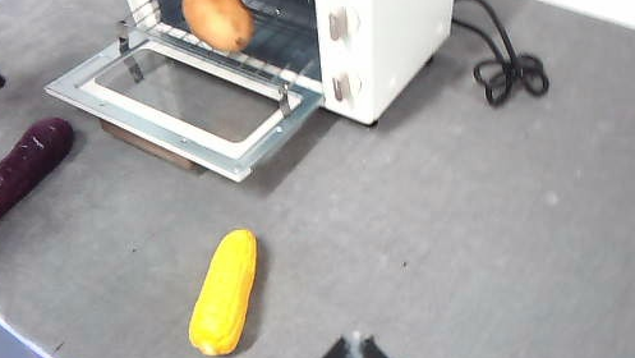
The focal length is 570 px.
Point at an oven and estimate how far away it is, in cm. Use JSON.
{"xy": [350, 12], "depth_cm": 53.0}
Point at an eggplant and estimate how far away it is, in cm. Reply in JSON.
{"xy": [46, 142], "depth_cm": 63.1}
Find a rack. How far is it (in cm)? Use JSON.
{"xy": [281, 56], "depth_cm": 71.2}
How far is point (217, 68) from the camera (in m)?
0.700
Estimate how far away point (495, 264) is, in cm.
57.4
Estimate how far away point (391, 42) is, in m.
0.583
